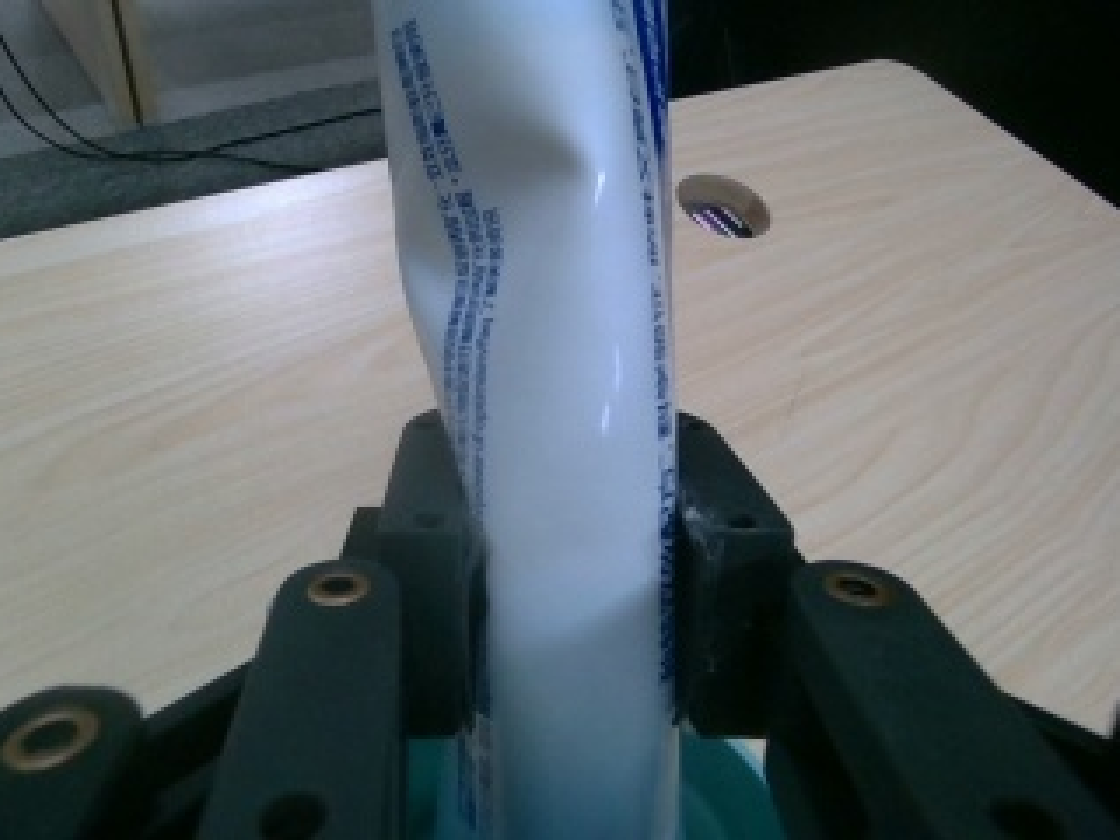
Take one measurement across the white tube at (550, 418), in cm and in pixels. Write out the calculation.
Actual size ≈ 2.5 cm
Endpoints: (447, 421), (675, 415)
Apparent size = √((675 - 447)² + (421 - 415)²) = 228 px
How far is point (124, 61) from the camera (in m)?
1.245
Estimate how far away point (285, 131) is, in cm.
141.7
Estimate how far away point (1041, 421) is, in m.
0.326
